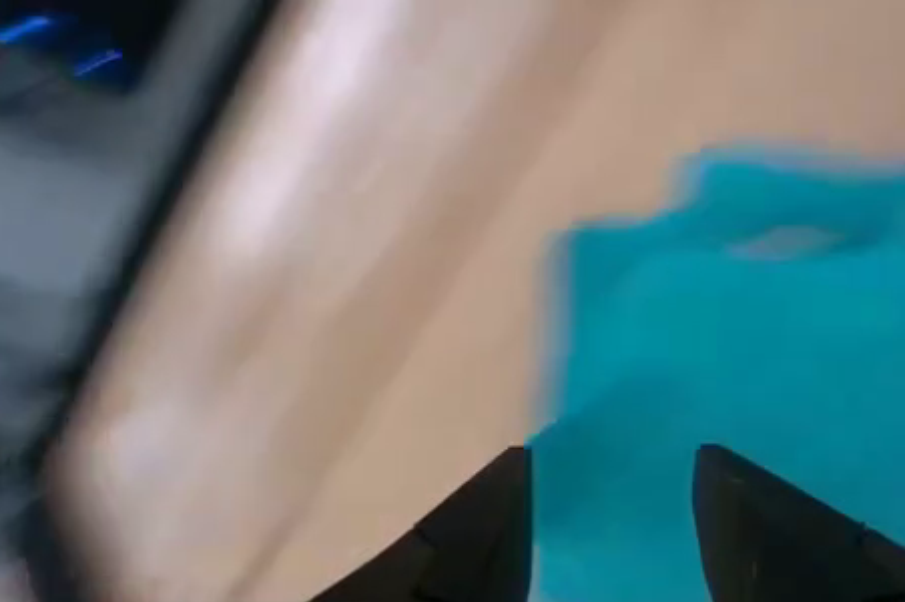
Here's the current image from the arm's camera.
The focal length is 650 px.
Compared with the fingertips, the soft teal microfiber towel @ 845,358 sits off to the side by 0.08 m right.
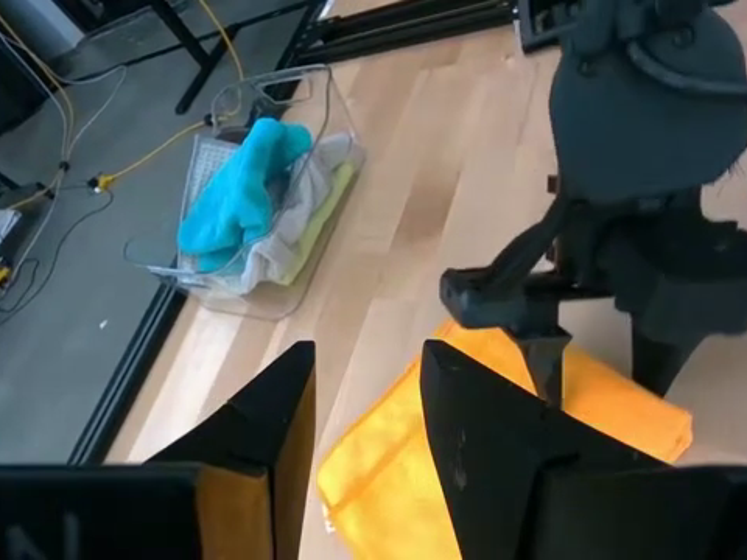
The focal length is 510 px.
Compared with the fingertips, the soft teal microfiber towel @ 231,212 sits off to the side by 0.09 m left.
